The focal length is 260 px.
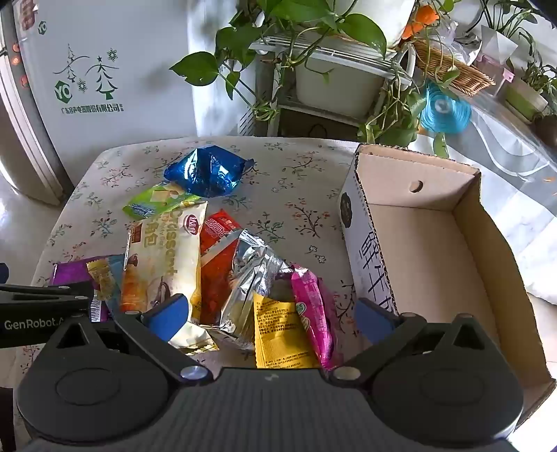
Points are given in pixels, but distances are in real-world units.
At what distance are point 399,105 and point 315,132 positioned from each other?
19.01 inches

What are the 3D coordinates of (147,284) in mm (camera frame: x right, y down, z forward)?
(-87, 33, 167)

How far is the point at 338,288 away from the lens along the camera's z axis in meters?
0.243

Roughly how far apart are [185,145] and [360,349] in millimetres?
369

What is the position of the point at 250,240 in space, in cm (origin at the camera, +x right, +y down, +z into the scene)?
(-1.6, 0.3, 20.8)

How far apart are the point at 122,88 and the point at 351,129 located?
2.038 feet

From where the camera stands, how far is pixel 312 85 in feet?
1.747

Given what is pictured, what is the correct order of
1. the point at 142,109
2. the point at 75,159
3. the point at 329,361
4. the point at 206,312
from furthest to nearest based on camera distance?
the point at 75,159 > the point at 142,109 > the point at 206,312 > the point at 329,361

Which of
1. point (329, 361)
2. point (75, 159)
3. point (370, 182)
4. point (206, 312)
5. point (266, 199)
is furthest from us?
point (75, 159)

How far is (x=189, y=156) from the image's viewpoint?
0.266 metres

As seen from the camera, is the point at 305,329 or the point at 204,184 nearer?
the point at 305,329

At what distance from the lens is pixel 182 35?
0.811 feet

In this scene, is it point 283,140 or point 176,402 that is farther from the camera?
point 283,140

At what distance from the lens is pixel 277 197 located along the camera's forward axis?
0.315m

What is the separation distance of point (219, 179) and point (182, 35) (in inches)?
8.36

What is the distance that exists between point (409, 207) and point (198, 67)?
314 mm

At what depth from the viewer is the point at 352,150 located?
398mm

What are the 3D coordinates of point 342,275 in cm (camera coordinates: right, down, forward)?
(7.2, 3.9, 25.1)

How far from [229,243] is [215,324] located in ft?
0.261

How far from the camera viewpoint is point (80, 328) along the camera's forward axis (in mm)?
66

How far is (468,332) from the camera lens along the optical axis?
0.207 feet

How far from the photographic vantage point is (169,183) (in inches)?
11.97

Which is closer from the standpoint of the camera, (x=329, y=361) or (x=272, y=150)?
(x=329, y=361)
